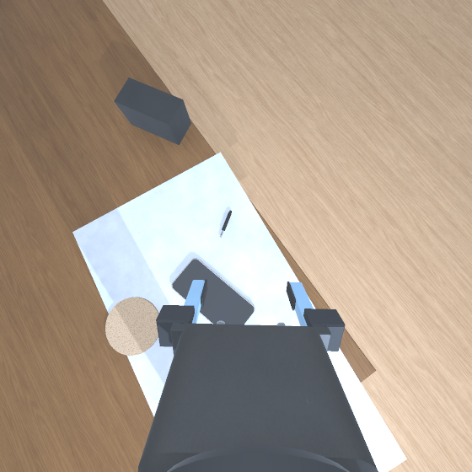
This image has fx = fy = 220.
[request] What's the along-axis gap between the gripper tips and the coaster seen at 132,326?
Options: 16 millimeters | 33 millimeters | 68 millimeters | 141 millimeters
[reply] 141 millimeters
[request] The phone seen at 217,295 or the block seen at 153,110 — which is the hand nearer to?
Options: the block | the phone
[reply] the phone
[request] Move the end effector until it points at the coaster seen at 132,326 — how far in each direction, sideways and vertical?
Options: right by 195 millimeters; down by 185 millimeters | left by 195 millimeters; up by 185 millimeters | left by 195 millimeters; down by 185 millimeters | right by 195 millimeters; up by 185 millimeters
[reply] left by 195 millimeters; down by 185 millimeters
